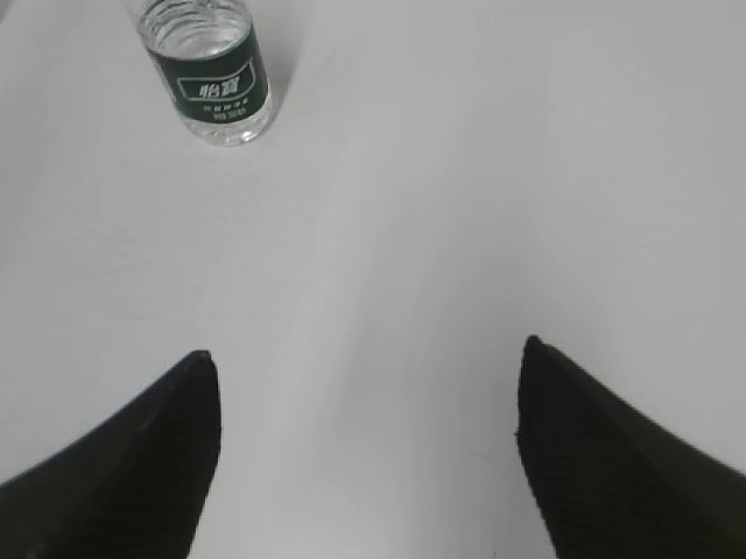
Prompt: how much up/down does the arm need to go, in the gripper's frame, to face the bottle at pixel 212,77 straight on
Response: Offset is 3.3 centimeters up.

Prompt: To get my fingers lined up with the bottle at pixel 212,77, which way and how far do I move sideways?
Response: 8.1 centimeters to the left.

Prompt: Ignoring left-right and up-down, how far ahead of the fingers along the gripper's pointing direction is the bottle at pixel 212,77?
Response: Still 22.9 centimeters.

